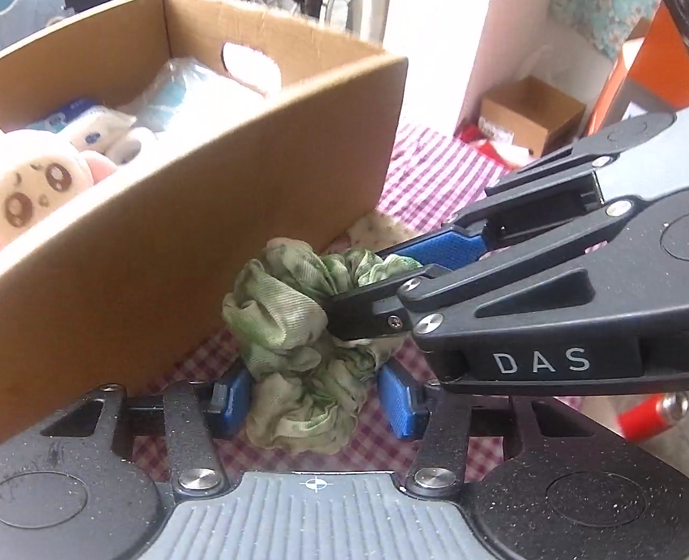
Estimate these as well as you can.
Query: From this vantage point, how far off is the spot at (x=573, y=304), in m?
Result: 0.071 meters
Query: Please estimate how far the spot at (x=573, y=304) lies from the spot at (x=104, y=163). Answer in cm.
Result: 25.3 centimeters
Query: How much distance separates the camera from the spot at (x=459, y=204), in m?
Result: 0.288 meters
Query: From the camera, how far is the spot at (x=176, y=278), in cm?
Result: 14.5 centimeters
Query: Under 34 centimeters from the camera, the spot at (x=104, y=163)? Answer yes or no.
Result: yes
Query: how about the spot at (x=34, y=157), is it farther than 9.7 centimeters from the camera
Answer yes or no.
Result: yes
